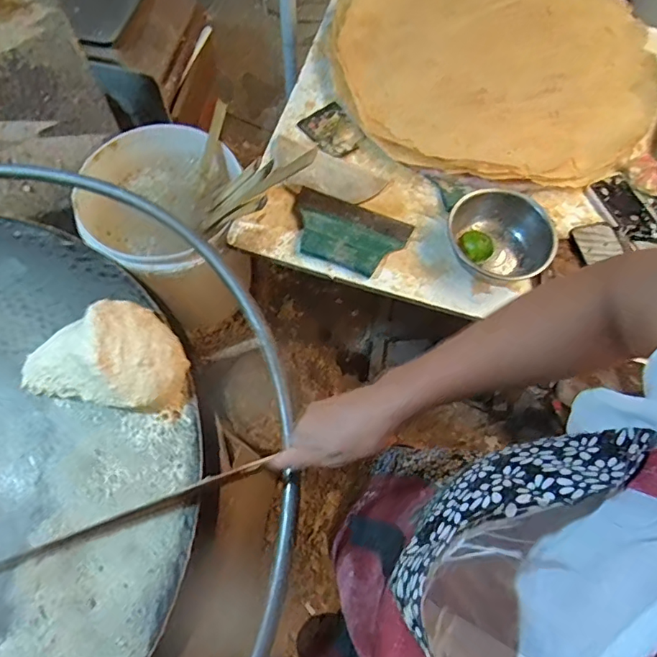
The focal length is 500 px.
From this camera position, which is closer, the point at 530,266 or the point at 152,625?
the point at 152,625

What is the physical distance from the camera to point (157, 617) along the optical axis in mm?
444

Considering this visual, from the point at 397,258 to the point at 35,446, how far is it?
1.847 ft

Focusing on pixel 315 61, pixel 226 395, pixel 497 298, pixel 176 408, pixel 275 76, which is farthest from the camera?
pixel 275 76

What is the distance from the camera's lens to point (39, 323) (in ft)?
1.805

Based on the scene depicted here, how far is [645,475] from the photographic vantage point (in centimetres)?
21.8

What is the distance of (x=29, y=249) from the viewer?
0.587 meters

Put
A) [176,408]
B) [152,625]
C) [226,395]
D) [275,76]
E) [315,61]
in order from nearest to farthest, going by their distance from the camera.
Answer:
[152,625] < [176,408] < [315,61] < [226,395] < [275,76]

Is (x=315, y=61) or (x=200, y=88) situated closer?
(x=315, y=61)

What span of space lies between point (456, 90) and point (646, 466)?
862 millimetres

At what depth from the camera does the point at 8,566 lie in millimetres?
451

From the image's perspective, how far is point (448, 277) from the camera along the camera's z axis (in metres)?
0.799

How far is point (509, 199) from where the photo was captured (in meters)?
0.797

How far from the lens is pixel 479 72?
0.924 meters

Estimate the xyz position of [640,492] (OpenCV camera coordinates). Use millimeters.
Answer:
(135, 71, 214)

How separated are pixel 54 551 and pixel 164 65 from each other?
1159 mm

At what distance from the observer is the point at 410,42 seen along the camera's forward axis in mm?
955

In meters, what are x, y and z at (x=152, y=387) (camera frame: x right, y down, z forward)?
(-0.173, 0.058, 0.487)

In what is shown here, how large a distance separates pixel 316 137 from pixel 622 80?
0.596 metres

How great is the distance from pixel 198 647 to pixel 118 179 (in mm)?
946

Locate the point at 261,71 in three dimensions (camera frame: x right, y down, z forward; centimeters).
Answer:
(-26.6, -101.8, 196.2)

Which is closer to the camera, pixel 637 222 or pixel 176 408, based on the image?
pixel 176 408

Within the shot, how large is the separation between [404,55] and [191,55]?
2.128 ft
